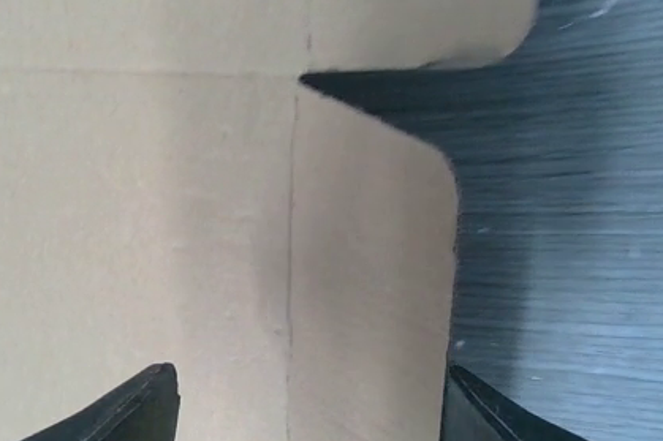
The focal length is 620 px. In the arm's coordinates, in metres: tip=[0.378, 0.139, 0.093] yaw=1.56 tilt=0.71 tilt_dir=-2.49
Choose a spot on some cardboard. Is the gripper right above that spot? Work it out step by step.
Cardboard: at (81, 179)
Where the gripper would land: (408, 284)
Error right in the picture ~ -0.116 m
Error up in the picture ~ 0.033 m
Picture right, in the arm's axes = (cos(yaw), sin(yaw)) = (cos(1.56), sin(1.56)) = (0.011, 1.000)
Picture up, in the arm's axes = (-sin(yaw), cos(yaw)) = (-1.000, 0.011)
Move = error right * picture right + error up * picture up = -0.116 * (0.011, 1.000) + 0.033 * (-1.000, 0.011) = (-0.034, -0.116) m
Goal = tip + move = (0.378, 0.139) + (-0.034, -0.116) = (0.344, 0.023) m
Distance to move = sqrt((-0.034)**2 + (-0.116)**2) = 0.121 m
Lined up (within 0.02 m)? 0.121 >= 0.02, so no
